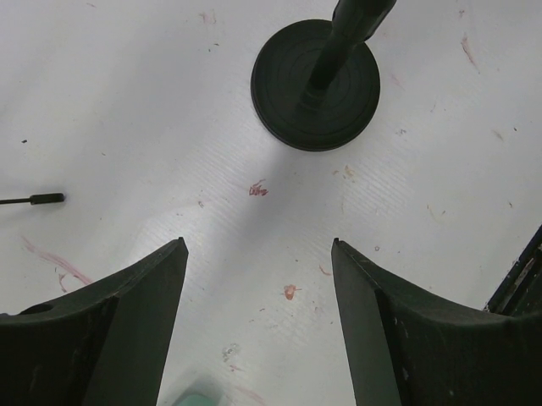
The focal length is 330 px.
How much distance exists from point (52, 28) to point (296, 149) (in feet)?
0.732

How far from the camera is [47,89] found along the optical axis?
10.52 inches

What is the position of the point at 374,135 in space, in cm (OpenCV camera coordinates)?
(9.0, -6.3, 29.3)

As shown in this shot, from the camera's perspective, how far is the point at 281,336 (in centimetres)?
28.7

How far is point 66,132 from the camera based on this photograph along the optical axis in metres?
0.269

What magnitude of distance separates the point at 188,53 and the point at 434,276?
0.292 m

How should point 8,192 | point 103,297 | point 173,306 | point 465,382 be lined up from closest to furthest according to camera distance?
point 465,382 < point 103,297 < point 173,306 < point 8,192

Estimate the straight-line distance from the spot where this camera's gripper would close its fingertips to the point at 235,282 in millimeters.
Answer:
143

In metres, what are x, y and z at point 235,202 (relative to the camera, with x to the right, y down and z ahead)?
(-0.032, -0.004, 0.282)

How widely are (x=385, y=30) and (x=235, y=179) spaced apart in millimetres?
190

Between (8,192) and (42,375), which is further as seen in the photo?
(8,192)

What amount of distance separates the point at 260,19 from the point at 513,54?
23.7 cm

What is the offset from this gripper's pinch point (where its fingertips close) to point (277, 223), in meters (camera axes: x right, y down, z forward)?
(0.010, -0.004, 0.137)

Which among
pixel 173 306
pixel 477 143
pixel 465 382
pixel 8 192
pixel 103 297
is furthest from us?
pixel 477 143

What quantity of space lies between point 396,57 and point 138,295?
29.6 centimetres

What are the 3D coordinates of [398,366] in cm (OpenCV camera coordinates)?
(2.8, 3.6, 7.4)

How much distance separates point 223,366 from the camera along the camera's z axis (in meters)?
0.282

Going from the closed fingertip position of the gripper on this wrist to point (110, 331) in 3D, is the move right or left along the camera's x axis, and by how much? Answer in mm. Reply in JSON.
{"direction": "left", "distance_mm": 33}

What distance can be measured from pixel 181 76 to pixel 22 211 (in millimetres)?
170

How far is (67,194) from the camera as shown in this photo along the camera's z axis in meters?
0.269

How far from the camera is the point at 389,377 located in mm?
79

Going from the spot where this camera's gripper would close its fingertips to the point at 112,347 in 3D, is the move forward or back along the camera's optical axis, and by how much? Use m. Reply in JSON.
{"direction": "back", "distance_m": 0.068}

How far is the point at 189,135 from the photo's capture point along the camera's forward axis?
27.8 cm

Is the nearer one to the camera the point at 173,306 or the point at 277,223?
the point at 173,306

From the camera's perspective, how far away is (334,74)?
0.829ft

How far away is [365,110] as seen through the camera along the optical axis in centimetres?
28.6
